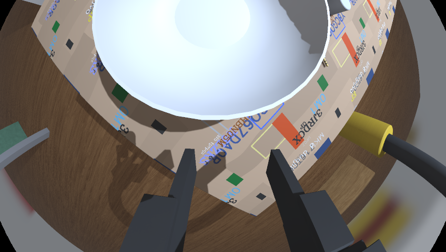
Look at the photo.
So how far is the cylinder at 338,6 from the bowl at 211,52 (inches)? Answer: 7.1 inches
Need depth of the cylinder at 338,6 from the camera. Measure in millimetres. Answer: 107 millimetres
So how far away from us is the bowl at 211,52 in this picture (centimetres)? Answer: 13.2 centimetres
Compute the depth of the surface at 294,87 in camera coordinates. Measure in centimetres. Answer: 9.9 centimetres
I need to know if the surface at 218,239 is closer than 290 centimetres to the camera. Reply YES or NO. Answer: YES
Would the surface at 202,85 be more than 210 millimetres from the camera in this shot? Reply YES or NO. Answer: NO
